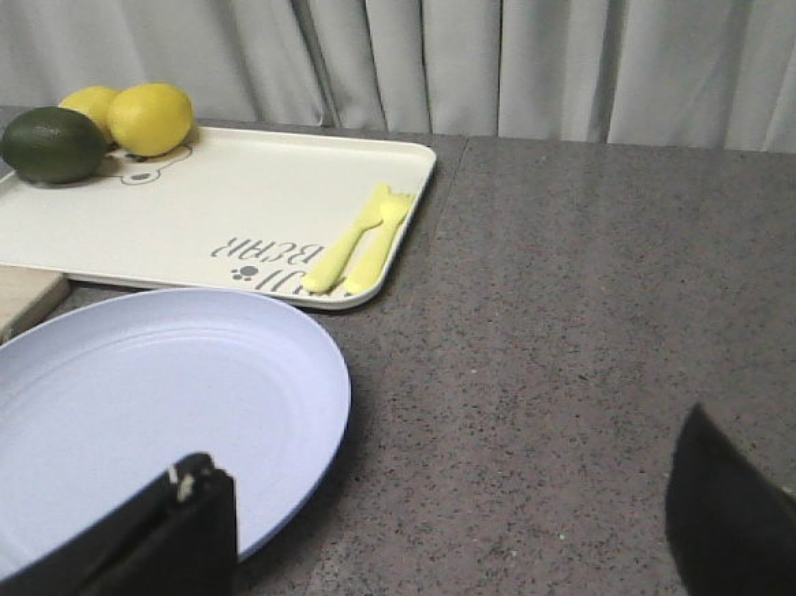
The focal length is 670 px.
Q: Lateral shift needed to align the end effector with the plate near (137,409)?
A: 17.8 centimetres to the left.
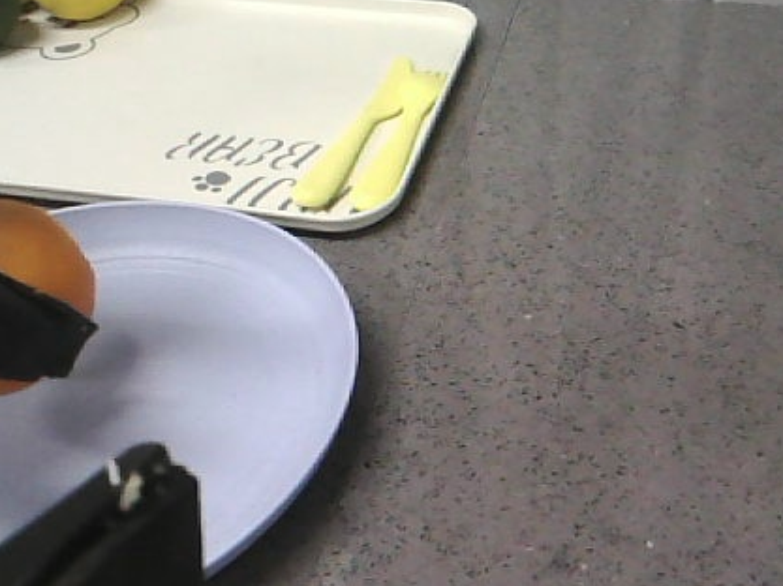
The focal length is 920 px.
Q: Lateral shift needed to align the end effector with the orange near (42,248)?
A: 16.3 centimetres to the left.
